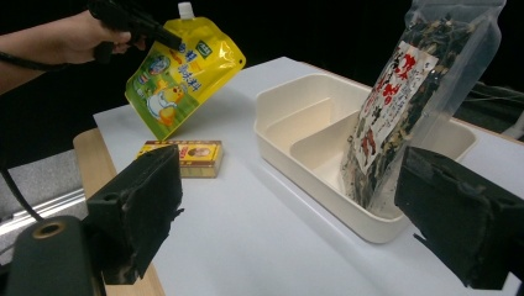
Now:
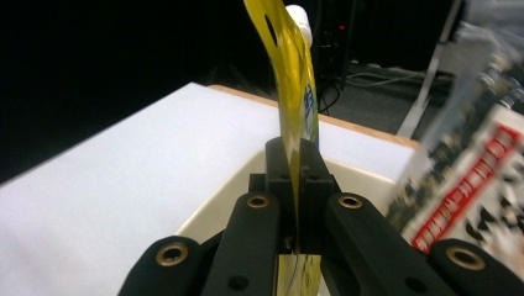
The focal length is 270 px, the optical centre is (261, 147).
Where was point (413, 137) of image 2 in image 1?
hidden
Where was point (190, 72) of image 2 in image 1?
hidden
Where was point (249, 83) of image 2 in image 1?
hidden
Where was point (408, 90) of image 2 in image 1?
[511, 111]
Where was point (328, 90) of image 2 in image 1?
hidden
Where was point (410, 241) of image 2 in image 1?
[365, 108]
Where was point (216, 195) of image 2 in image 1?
[283, 85]
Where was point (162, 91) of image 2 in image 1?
hidden
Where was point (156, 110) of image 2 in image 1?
[258, 69]
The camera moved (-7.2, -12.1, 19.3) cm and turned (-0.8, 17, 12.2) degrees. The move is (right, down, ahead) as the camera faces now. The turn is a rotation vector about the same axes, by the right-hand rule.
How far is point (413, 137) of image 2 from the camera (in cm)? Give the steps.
In image 1: hidden, so can't triangulate
Estimated depth: about 134.6 cm
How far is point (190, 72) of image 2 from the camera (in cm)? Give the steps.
In image 1: hidden, so can't triangulate
Estimated depth: about 141.9 cm
